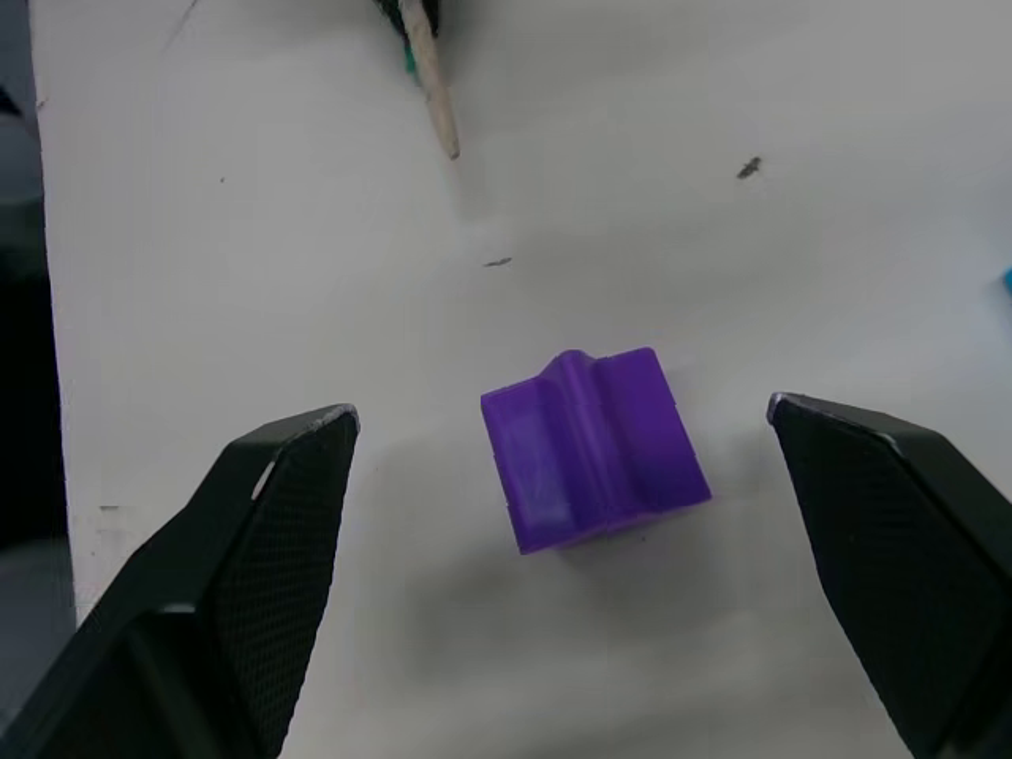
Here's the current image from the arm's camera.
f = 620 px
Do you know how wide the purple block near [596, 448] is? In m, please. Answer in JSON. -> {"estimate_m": 0.030}
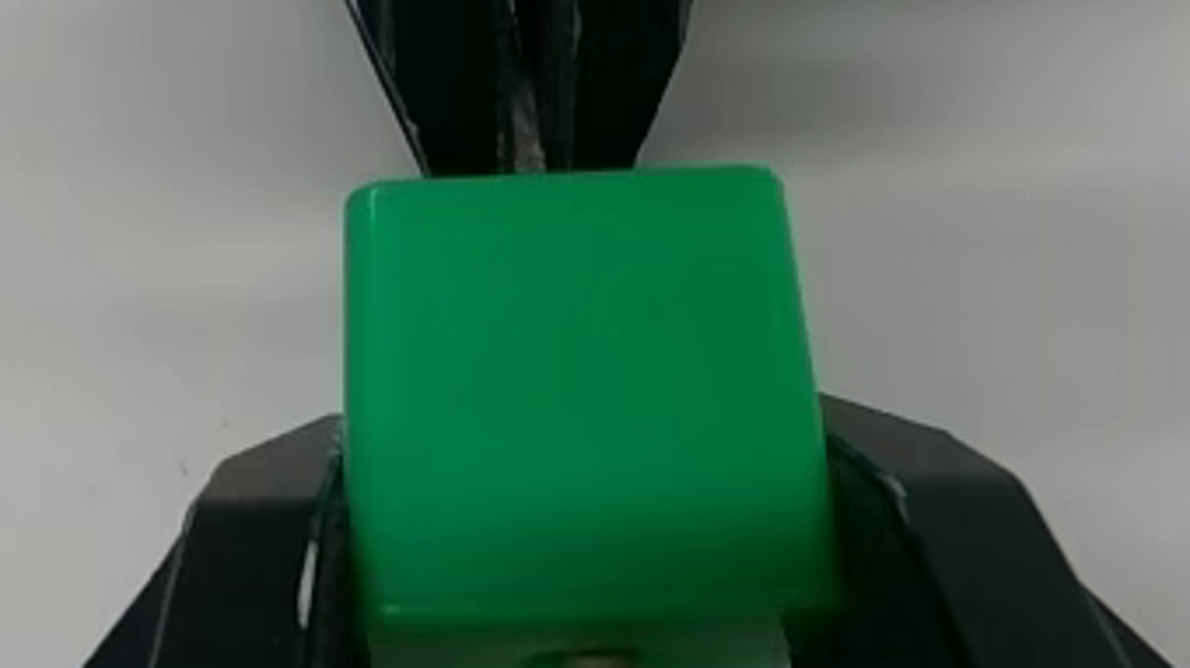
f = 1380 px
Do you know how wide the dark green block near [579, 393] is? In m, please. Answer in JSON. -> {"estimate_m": 0.027}
